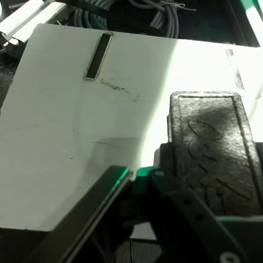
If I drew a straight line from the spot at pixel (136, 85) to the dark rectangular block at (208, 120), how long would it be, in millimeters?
117 millimeters.
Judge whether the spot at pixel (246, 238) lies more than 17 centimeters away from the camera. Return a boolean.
False
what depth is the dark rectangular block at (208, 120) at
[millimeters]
154 millimeters.
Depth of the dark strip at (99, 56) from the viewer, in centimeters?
27.3 centimeters.
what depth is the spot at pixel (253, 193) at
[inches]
4.9 inches.
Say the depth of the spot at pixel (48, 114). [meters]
0.244 meters.
